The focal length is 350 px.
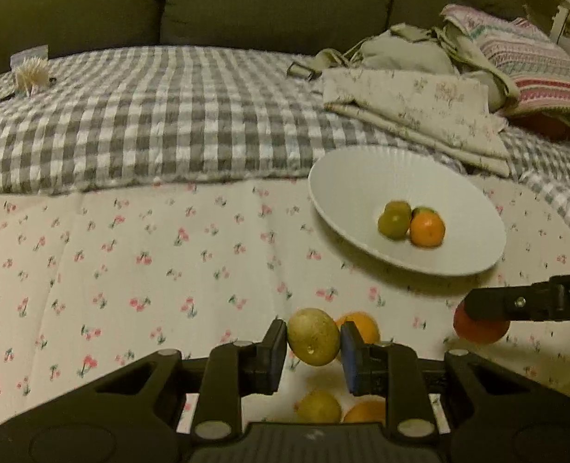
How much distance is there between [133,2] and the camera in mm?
644

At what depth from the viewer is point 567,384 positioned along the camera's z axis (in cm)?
20.8

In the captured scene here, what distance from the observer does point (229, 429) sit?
0.199 ft

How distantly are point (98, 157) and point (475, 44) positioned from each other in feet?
2.434

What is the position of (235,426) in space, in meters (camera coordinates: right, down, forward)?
(-0.011, 0.039, 0.062)

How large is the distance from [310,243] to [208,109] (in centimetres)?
20.4

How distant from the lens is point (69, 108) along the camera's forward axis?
0.350 metres

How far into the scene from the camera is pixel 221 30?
28.10 inches

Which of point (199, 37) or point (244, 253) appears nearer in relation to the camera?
point (244, 253)

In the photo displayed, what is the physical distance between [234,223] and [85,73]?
0.473 meters

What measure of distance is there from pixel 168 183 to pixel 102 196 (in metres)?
0.077

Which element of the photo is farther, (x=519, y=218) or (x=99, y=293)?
(x=519, y=218)

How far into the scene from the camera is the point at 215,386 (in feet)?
0.254

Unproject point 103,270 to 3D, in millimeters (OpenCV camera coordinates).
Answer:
(-157, 32, 267)

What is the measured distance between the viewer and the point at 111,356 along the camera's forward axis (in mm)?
212

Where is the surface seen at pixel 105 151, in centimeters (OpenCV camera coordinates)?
(-20.1, -9.0, 33.9)

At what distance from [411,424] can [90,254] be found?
301 millimetres

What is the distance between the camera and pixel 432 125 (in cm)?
46.3

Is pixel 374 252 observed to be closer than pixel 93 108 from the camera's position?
Yes

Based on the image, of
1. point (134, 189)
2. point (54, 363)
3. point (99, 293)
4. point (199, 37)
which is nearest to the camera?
point (54, 363)

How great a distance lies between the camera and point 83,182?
0.334 meters

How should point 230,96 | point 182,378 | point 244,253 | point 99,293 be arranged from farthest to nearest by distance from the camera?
point 230,96, point 244,253, point 99,293, point 182,378

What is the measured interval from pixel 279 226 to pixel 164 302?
0.133 metres
